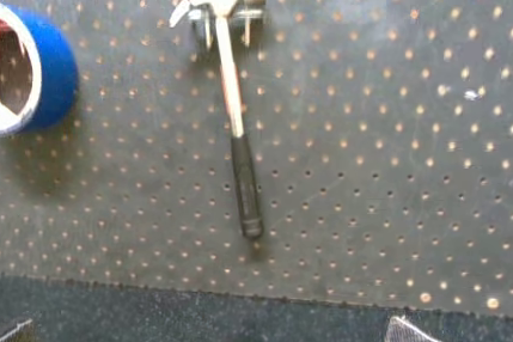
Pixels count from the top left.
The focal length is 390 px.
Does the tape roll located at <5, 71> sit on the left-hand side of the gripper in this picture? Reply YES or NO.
YES
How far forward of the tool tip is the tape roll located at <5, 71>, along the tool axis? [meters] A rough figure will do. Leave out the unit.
0.26
